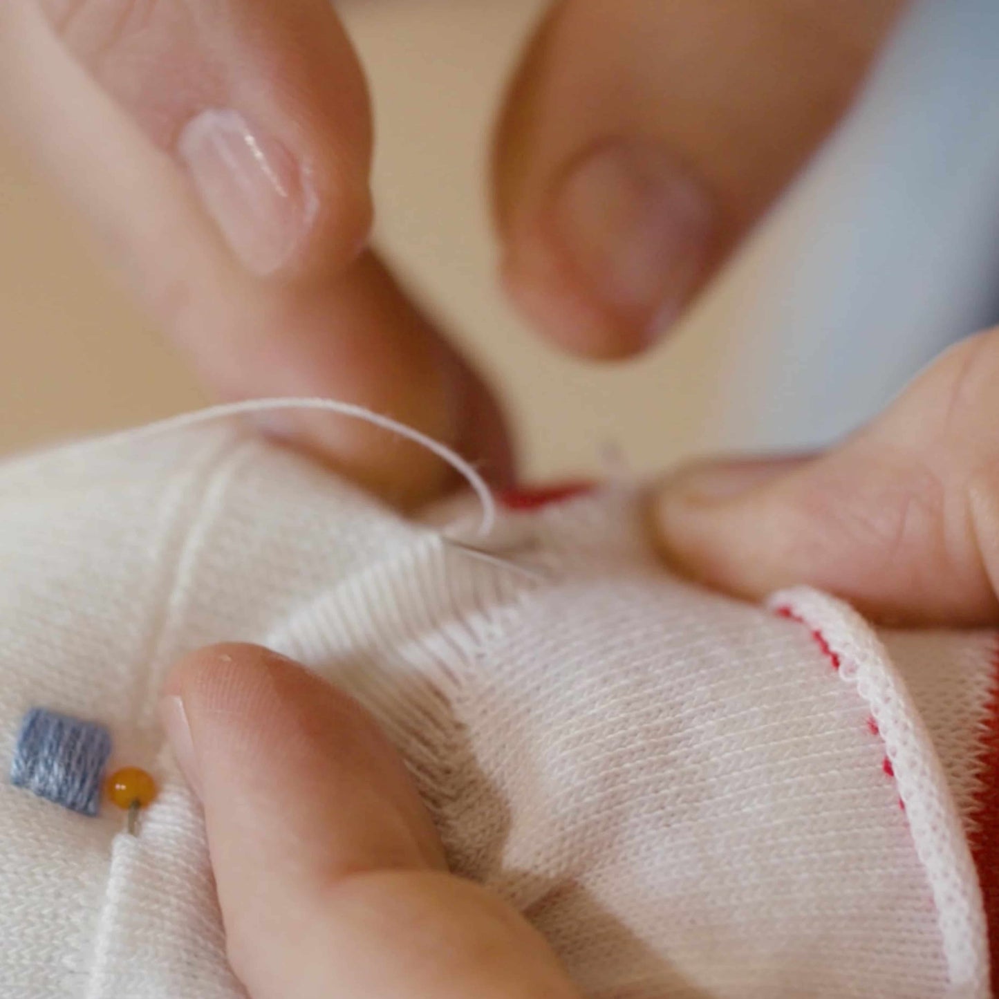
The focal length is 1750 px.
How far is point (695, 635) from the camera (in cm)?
15.8
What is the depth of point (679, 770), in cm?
14.8
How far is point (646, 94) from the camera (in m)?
0.21
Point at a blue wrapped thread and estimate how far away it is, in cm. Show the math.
Location: (62, 759)
Endpoints: (24, 716), (100, 805)
Span in the image = sqrt((100 - 24)^2 + (805 - 716)^2) = 117 px
Physical span ≈ 1.0 cm
Depth = focal length * physical span / span in the image = 1750 * 1.0 / 117 = 15.0 cm
